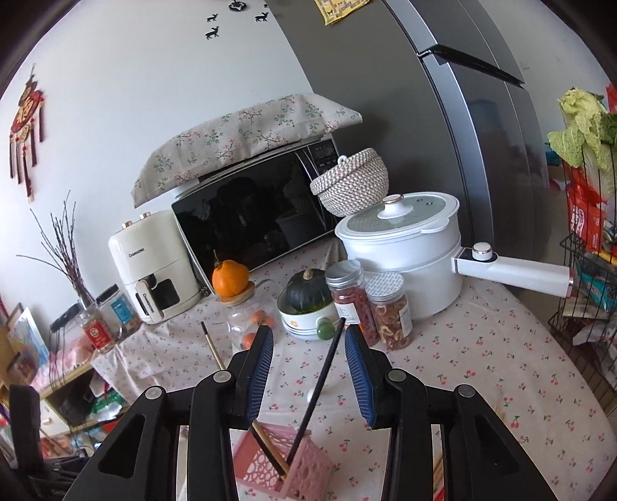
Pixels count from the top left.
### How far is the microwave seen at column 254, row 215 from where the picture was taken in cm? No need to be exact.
56 centimetres

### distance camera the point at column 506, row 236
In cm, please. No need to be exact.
48 centimetres

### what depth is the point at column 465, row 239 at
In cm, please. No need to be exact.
53 centimetres

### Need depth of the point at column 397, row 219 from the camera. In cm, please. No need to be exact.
37 centimetres

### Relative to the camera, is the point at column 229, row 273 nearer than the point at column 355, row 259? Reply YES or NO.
NO

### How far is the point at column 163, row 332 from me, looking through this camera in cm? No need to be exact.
57 centimetres

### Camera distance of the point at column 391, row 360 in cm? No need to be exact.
34 centimetres

